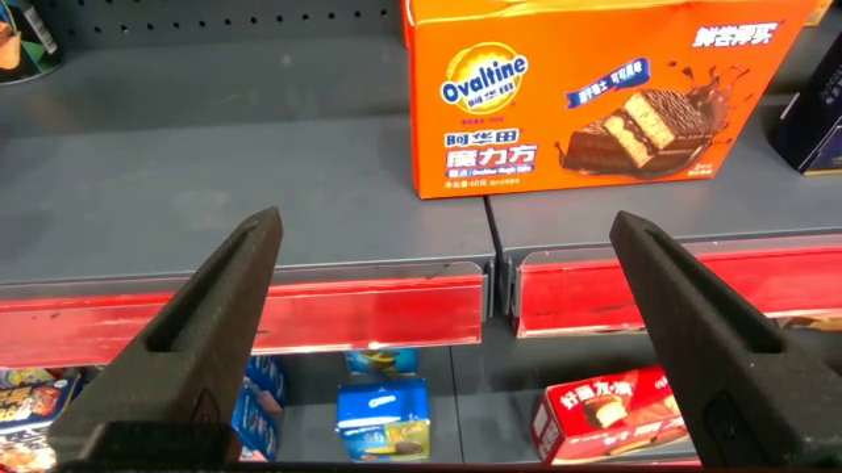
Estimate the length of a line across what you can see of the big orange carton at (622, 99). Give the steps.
True span: about 17.4 cm
Opposite edges: (411, 99), (758, 99)
Span in the image = 758 - 411 = 347 px
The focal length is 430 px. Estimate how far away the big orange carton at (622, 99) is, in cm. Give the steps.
Depth = focal length * true span / span in the image = 430 * 17.4 / 347 = 21.6 cm
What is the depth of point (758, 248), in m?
0.217
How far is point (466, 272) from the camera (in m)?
0.219
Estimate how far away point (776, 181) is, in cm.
24.9
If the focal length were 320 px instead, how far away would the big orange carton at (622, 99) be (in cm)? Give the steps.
Depth = focal length * true span / span in the image = 320 * 17.4 / 347 = 16.0 cm
